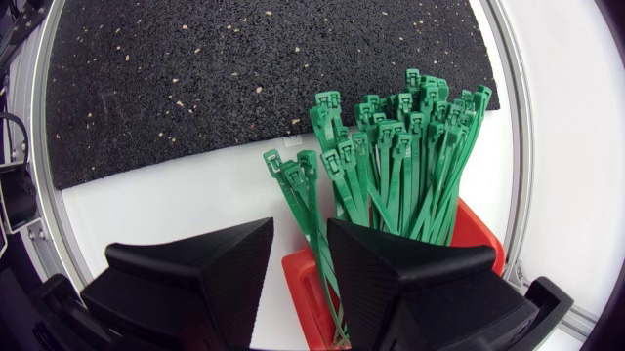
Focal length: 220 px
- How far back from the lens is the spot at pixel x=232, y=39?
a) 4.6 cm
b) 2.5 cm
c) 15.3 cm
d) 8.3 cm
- c)
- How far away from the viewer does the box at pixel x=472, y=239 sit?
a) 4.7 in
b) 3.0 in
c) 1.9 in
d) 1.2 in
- a)
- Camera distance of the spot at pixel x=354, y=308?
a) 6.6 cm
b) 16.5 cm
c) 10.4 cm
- a)
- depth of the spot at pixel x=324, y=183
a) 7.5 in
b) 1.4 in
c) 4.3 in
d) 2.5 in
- a)
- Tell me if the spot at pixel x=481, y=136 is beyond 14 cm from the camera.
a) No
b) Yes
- b)
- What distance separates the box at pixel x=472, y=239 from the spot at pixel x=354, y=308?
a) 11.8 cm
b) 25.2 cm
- a)
